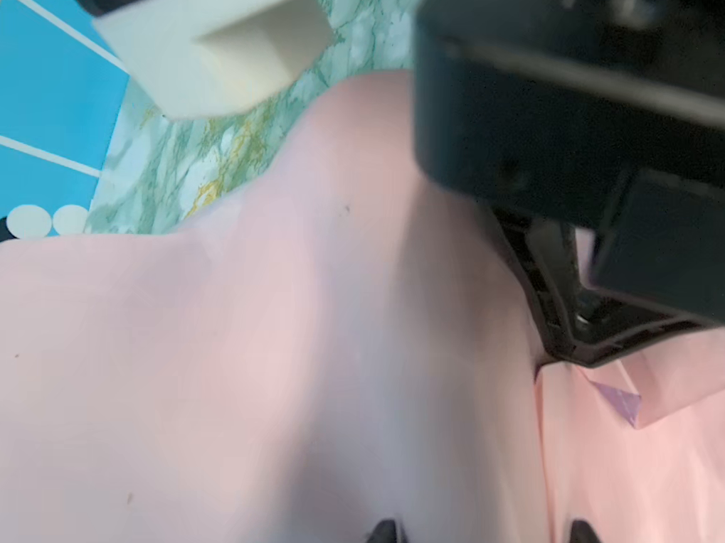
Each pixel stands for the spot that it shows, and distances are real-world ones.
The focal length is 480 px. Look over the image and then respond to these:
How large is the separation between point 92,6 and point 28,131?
0.39m

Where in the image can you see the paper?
[136,393]

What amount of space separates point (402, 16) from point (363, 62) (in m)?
0.03

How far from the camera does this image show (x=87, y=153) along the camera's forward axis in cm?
43.9

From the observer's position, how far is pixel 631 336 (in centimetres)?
9.8

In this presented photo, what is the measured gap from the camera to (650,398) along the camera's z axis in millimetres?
124

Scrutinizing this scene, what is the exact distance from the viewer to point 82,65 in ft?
1.41

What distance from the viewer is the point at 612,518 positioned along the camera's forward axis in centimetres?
12.3

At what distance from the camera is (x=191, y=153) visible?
33.6 cm

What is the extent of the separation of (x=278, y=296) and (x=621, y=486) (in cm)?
10.7

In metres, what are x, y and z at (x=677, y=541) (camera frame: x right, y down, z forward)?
(0.090, 0.073, 0.119)

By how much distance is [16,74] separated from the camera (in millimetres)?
405

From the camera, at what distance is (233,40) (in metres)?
0.08

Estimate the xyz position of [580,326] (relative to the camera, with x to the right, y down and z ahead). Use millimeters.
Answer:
(49, 12, 99)
